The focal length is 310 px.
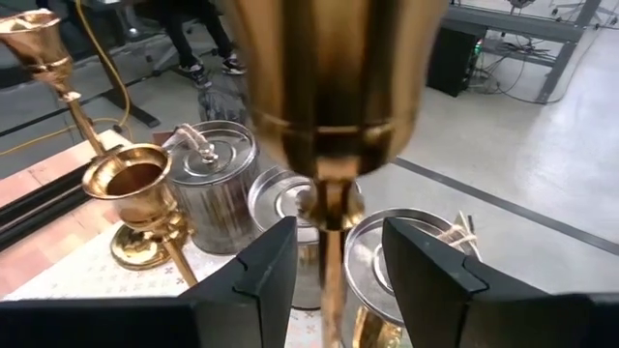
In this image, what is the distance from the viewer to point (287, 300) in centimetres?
8.7

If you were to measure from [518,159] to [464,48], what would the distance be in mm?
991

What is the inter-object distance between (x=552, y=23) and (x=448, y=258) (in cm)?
302.0

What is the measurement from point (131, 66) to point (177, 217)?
3466 millimetres

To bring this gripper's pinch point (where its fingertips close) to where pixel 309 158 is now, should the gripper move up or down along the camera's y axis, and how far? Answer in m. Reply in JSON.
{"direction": "up", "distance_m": 0.022}

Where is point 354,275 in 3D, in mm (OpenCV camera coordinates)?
(22, 54, 168)

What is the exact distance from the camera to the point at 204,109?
1.58m

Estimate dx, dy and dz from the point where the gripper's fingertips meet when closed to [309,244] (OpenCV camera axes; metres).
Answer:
(-0.013, 0.023, 0.080)

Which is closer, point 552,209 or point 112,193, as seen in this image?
point 112,193

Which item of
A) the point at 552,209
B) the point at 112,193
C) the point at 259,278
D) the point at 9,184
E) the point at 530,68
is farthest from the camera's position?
the point at 530,68

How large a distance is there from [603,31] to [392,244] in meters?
5.24

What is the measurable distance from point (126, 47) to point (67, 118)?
1.11 m

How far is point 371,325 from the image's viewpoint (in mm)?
168

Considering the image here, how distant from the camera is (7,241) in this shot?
1.548ft

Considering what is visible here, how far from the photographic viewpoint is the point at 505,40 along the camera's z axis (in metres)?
2.65

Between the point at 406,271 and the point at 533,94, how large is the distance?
3193 millimetres

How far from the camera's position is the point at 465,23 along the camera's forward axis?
250.0cm

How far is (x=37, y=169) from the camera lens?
0.60 meters

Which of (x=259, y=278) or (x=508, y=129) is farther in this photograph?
(x=508, y=129)

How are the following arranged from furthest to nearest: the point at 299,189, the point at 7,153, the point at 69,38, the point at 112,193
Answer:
the point at 69,38 > the point at 7,153 > the point at 299,189 > the point at 112,193

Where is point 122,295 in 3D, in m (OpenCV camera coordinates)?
(-0.155, 0.097, 0.251)

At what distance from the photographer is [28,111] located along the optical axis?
2.39m

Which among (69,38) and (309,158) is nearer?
(309,158)

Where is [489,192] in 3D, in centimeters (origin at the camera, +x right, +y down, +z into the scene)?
(102.8, 10.0, 180.6)

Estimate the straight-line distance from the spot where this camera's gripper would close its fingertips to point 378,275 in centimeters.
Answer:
7.4

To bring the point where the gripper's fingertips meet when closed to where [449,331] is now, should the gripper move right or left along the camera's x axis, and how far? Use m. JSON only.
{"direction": "right", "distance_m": 0.018}

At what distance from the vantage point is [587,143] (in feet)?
7.06
